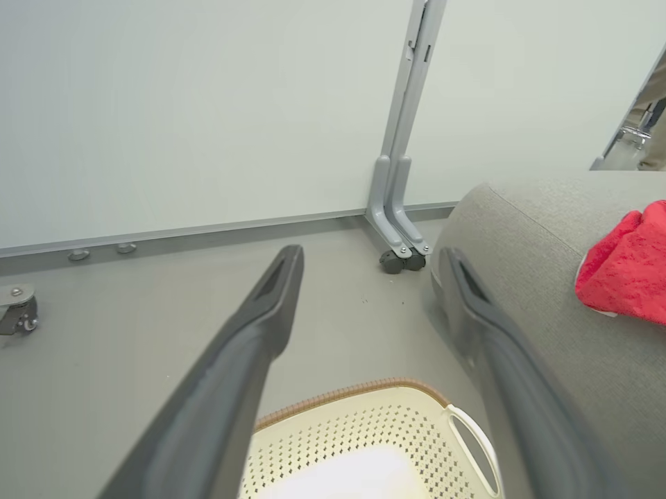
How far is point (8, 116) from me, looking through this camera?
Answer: 0.536 m
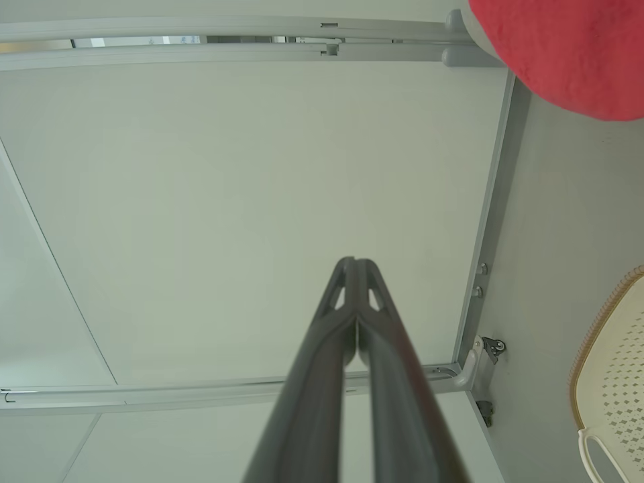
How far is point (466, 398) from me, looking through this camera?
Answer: 0.986 m
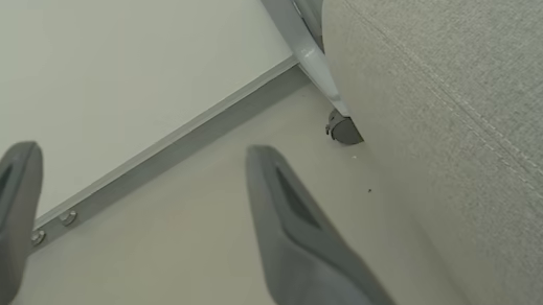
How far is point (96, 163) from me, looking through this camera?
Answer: 0.950 m
